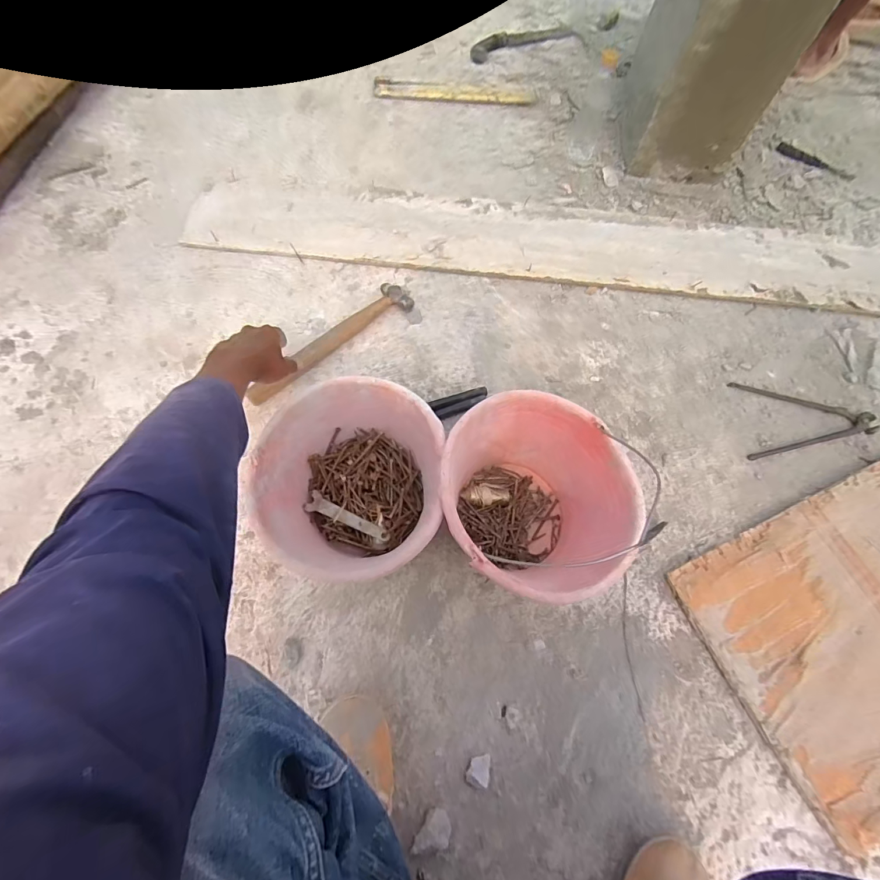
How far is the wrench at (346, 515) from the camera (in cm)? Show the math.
Edges: (310, 500), (387, 541)
True span across the line of sight ≈ 12.1 cm
Span in the image = √((387 − 310)² + (541 − 500)²) = 87 px
Focal length ≈ 420 px
Depth = focal length × true span ÷ span in the image = 420 × 12.1 ÷ 87 = 58.4 cm
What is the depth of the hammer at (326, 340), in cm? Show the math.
Edges: (247, 391), (414, 302)
True span across the line of sight ≈ 32.6 cm
Span in the image = √((414 − 247)² + (391 − 302)²) = 189 px
Depth = focal length × true span ÷ span in the image = 420 × 32.6 ÷ 189 = 72.4 cm
